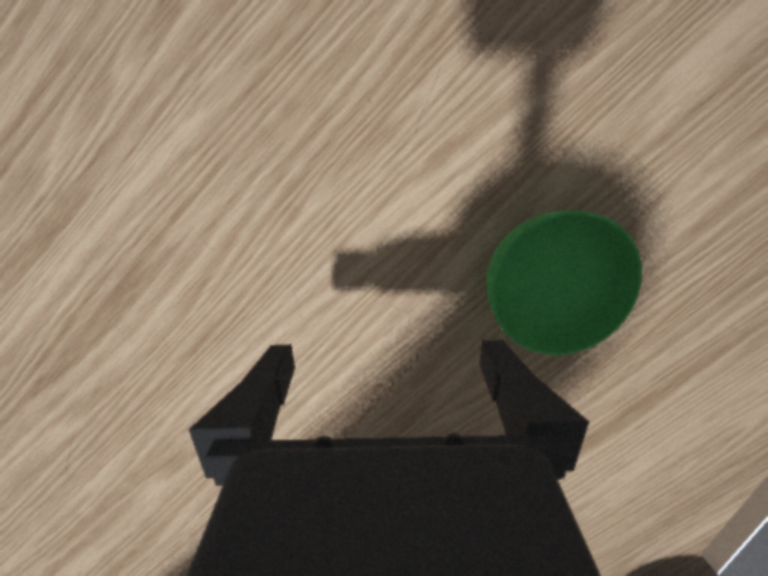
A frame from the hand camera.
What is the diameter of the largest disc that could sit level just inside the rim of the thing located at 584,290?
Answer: ~7 cm
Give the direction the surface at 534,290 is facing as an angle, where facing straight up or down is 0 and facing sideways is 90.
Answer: ~0°
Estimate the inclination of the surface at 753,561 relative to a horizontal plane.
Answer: ~0°
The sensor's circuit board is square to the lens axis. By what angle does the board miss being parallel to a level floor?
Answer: ~17°
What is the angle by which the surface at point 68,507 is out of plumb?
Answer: ~90°
